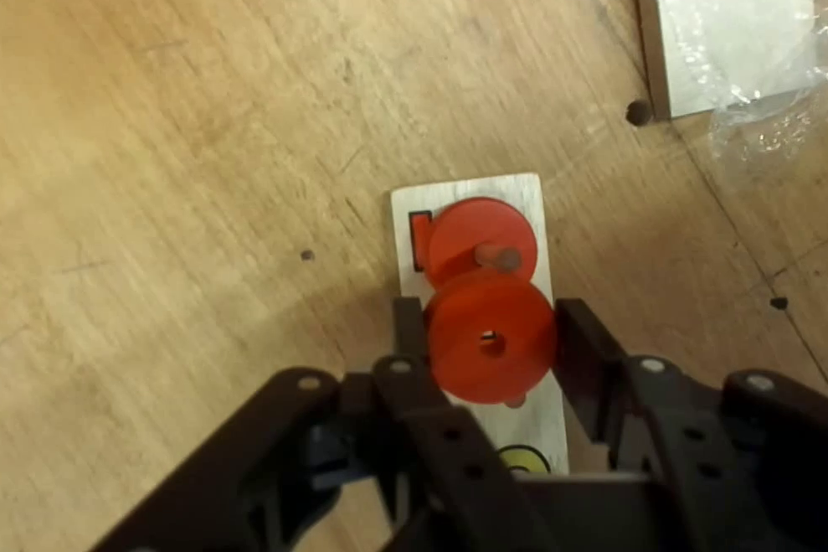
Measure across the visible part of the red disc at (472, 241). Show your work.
True size ≈ 3.7 cm
Edge pixels: (426, 245), (534, 236)
Size in pixels = √((534 - 426)² + (245 - 236)²) = 108 px
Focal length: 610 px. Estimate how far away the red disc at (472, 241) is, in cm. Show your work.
Depth = focal length · true size / size in pixels = 610 · 3.7 / 108 = 20.9 cm
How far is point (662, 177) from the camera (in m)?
0.229
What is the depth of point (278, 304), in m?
0.230
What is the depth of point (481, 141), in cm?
22.7
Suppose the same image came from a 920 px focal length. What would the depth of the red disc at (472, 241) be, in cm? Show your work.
Depth = focal length · true size / size in pixels = 920 · 3.7 / 108 = 31.5 cm
